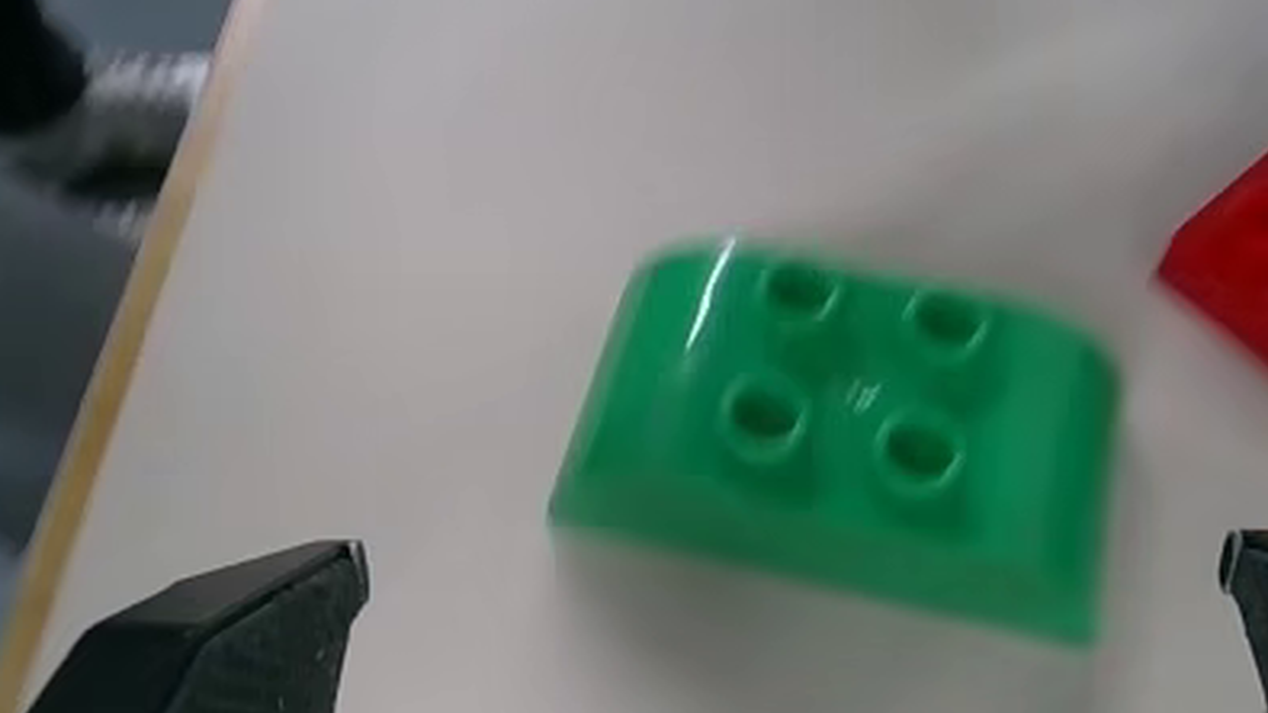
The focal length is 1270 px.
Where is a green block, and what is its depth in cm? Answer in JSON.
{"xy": [894, 441], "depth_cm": 14.3}
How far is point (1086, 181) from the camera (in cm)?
18.6
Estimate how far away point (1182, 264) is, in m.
0.168
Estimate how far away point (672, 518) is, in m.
0.150
